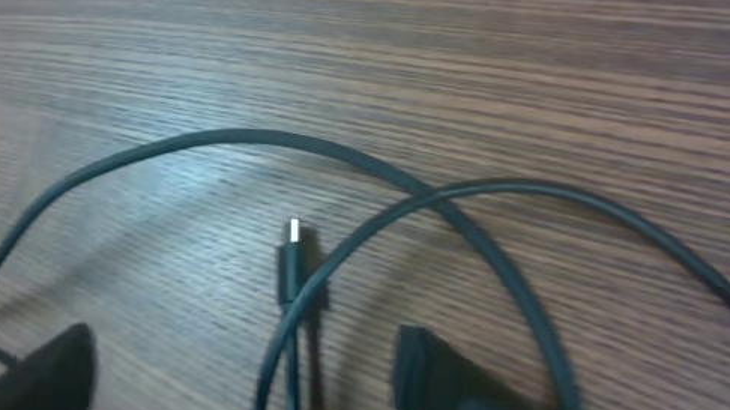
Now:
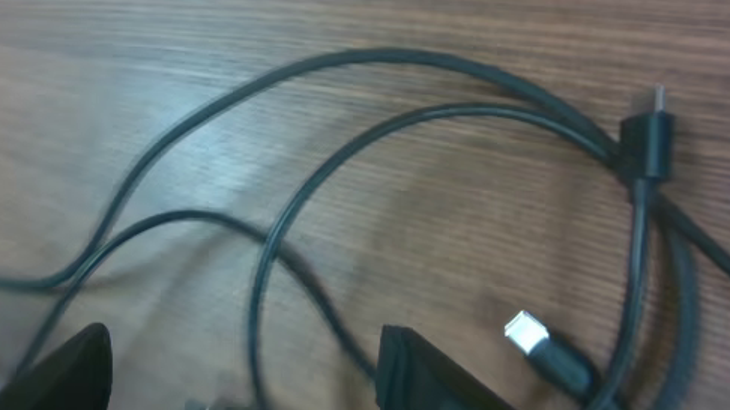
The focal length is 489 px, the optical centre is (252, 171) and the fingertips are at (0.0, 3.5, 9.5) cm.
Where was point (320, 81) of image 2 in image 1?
[244, 149]
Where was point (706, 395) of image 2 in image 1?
out of view
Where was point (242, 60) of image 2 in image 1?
[173, 121]
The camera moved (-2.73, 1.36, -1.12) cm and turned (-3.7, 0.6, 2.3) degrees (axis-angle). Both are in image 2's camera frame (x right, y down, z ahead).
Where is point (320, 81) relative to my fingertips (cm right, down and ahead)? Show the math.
In image 1: (244, 149)
Lens distortion: small
Without the rotation = (244, 149) rotated by (3.7, -0.6, -2.3) degrees = (237, 118)
Disparity in x = 237 − 320 = -83 px
Pixels from centre = 237 − 252 = -15 px
Depth = (focal length × move right − pixels from centre × move ahead) ÷ disparity = (489 × (-2.73) − (-15) × (-1.12)) ÷ (-83) = (-1334.97 − 16.8) ÷ (-83) = -1351.77 ÷ (-83) = 16.3 cm
Right of the camera = (x − centre x) × depth ÷ focal length = (320 − 252) × 16.3 ÷ 489 = 2.3 cm
Down from the camera = (y − centre y) × depth ÷ focal length = (81 − 171) × 16.3 ÷ 489 = -3.0 cm
From the fingertips = (right, down, depth) − fingertips = (2.3, -3.0, 16.3) − (0.0, 3.5, 9.5) = (2.3, -6.5, 6.8) cm
Between the fingers? no
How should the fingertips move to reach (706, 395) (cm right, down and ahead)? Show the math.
In image 1: out of view, so can't triangulate
Depth by eye ≈ 11.0 cm
Right of the camera = (x − centre x) × depth ÷ focal length = (706 − 252) × 11.0 ÷ 489 = 10.2 cm
Down from the camera = (y − centre y) × depth ÷ focal length = (395 − 171) × 11.0 ÷ 489 = 5.0 cm
From the fingertips = (right, down, depth) − fingertips = (10.2, 5.0, 11.0) − (0.0, 3.5, 9.5) = (10.2, 1.5, 1.5) cm
Between the fingers? no
